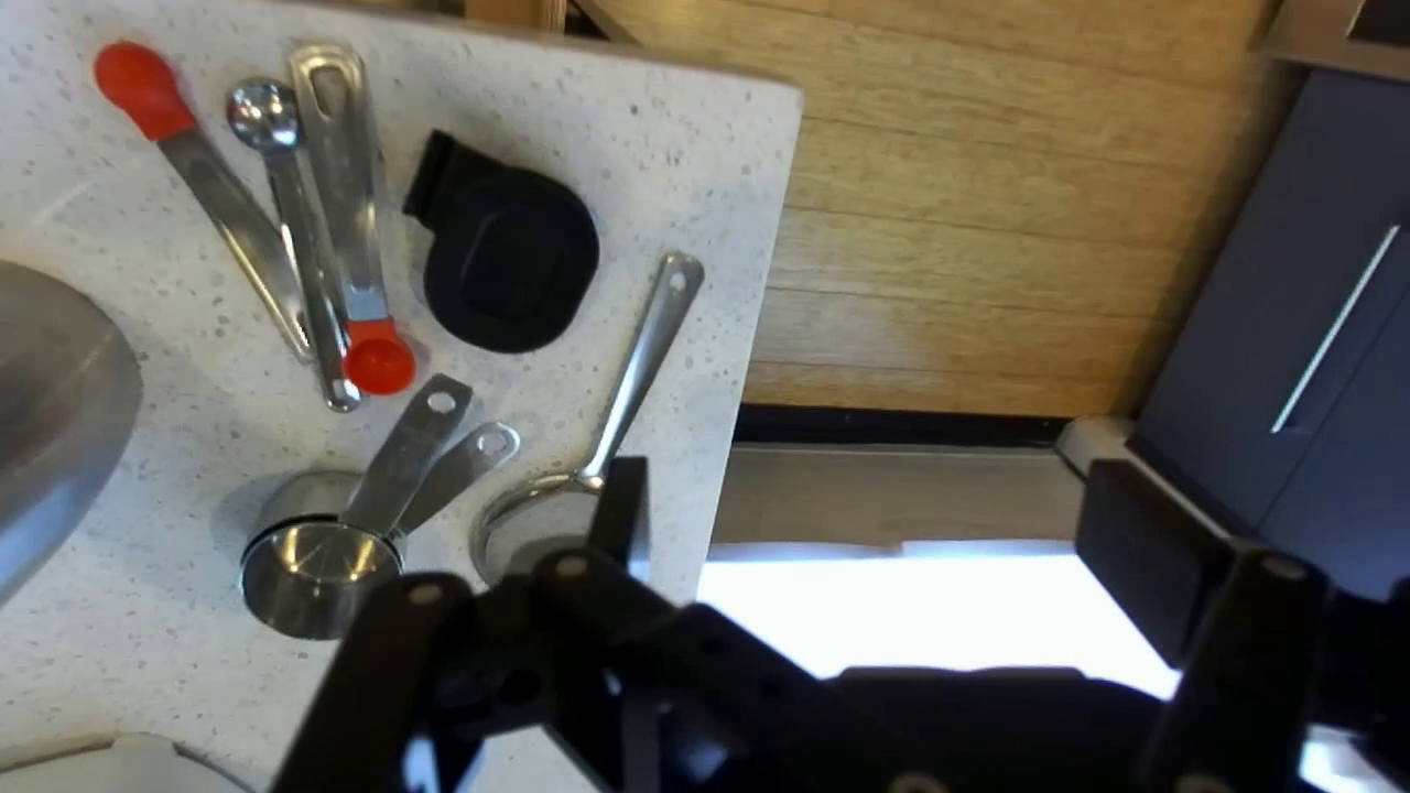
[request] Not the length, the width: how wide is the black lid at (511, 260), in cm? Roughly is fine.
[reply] 6
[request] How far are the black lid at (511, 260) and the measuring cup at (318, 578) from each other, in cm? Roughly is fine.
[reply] 14
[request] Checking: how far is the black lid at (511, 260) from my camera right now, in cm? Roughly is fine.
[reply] 27
